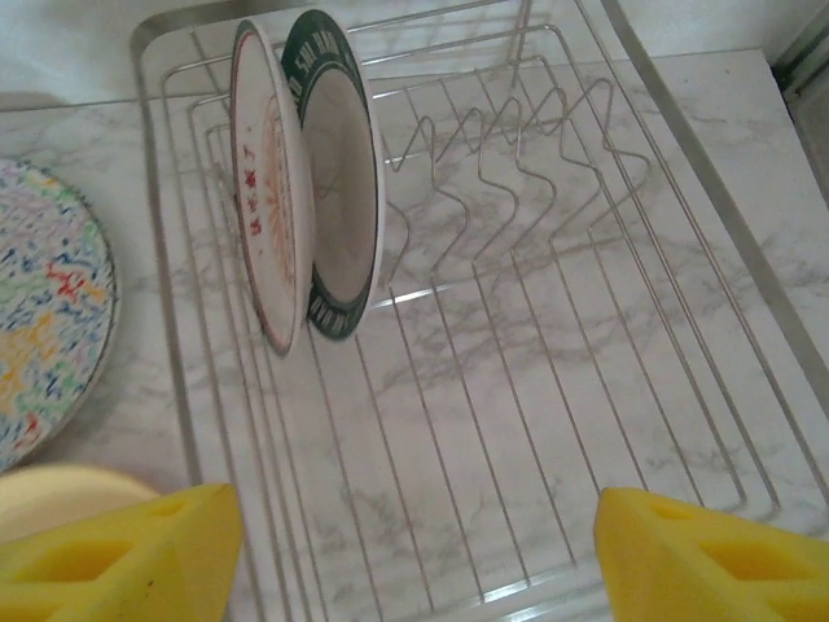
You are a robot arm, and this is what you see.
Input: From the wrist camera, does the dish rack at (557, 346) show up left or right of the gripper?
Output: Right, I think.
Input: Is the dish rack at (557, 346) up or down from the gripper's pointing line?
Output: In the end effector's frame, pointing straight at the dish rack at (557, 346) requires the gripper to move down.
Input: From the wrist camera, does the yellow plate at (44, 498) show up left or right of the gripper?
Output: Left, I think.
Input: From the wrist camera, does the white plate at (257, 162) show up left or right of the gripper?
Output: Left, I think.
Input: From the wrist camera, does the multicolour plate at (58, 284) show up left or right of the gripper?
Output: Left, I think.
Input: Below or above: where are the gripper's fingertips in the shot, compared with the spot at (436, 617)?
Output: The gripper's fingertips appear above the spot at (436, 617) in the shot.
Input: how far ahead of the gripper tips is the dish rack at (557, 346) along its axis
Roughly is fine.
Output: 0.26 m from the fingertips.
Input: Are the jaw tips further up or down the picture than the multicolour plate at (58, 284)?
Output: In the picture, the jaw tips appear further down.
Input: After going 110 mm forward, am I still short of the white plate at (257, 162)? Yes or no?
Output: Yes
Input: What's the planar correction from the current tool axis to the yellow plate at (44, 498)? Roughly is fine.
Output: To center the yellow plate at (44, 498) on the tool axis, the gripper moves 0.23 m left and 0.16 m down.
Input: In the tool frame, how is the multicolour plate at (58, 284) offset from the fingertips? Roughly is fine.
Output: Move the gripper 0.25 m left, 0.06 m down and 0.26 m forward.
